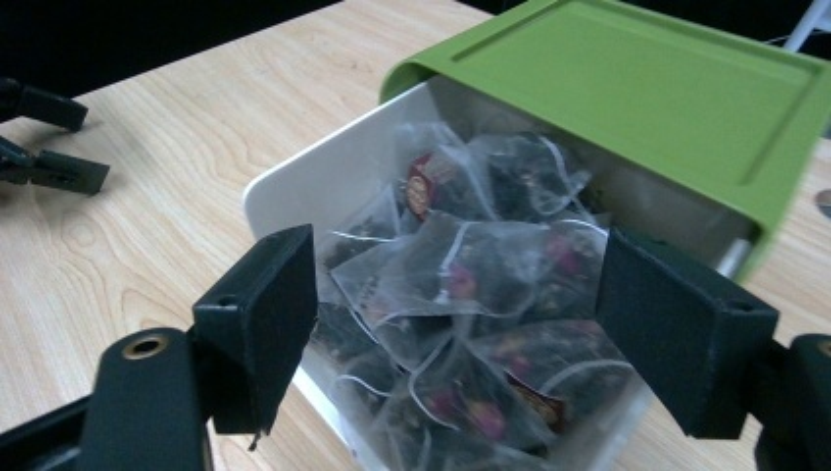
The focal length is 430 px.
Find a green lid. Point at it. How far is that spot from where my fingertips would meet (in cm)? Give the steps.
Where the fingertips would meet: at (448, 260), depth: about 11.2 cm
Green lid: at (690, 99), depth: about 16.5 cm
Forward = object depth - fingertip depth = 16.5 - 11.2 = 5.3 cm
Right of the fingertips: about 9.9 cm
Down from the fingertips: about -6.0 cm
Distance = sqrt(forward^2 + right^2 + down^2) = sqrt(5.3^2 + 9.9^2 + (-6.0)^2) = 12.7 cm
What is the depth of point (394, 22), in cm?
50.6
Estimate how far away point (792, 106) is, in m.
0.161
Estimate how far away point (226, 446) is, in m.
0.198
